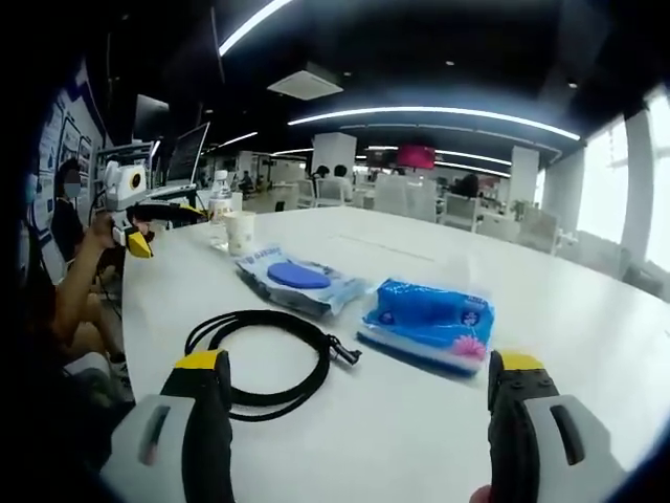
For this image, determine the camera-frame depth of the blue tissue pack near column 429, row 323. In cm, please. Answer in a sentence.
It's roughly 21 cm from the lens.
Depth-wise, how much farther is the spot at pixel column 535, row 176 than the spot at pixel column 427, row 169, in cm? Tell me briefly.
About 73 cm further away.
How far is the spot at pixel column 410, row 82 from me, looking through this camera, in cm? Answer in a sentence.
It's about 268 cm away.
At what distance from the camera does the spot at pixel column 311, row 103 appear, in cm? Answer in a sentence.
It's roughly 377 cm from the lens.
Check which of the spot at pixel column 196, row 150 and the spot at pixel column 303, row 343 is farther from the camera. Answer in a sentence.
The spot at pixel column 196, row 150 is farther.
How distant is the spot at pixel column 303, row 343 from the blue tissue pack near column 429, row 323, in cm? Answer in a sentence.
It comes to 13 cm.
